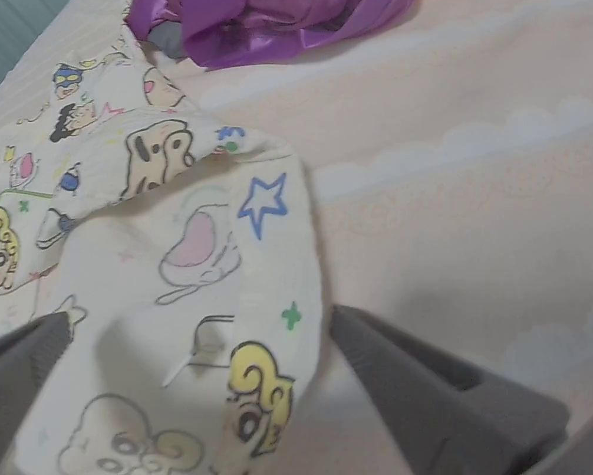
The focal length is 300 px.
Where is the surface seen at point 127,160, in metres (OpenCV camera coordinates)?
(-0.077, -0.034, 0.122)

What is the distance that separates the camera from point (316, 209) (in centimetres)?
11.3

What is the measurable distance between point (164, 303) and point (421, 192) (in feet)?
0.325

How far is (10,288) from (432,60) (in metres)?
0.258

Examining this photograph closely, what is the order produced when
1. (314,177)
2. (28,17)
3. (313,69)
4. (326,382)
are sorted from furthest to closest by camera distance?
1. (28,17)
2. (313,69)
3. (314,177)
4. (326,382)

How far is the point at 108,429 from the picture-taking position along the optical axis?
8.7cm

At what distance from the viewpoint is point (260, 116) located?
0.141 m

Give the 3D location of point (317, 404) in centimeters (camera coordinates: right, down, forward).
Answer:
(0.8, 4.8, 8.9)

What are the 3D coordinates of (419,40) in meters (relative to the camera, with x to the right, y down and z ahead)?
(0.073, -0.098, 0.144)

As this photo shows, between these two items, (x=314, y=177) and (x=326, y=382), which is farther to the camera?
(x=314, y=177)

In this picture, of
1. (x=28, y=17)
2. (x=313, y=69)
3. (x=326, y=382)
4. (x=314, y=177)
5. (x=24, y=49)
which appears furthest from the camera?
(x=24, y=49)

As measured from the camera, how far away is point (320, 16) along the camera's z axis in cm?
14.0

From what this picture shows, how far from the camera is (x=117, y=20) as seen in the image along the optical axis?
0.949ft

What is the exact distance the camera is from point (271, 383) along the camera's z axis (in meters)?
0.091

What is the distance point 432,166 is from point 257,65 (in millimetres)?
111

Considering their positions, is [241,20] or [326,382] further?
[241,20]

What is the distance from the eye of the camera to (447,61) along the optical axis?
0.436 feet

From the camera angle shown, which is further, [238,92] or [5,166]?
[5,166]

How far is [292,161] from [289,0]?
93mm

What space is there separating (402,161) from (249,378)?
0.089 metres

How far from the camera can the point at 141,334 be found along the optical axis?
4.04 inches

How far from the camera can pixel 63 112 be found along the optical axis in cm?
19.5

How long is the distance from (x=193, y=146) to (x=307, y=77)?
72mm
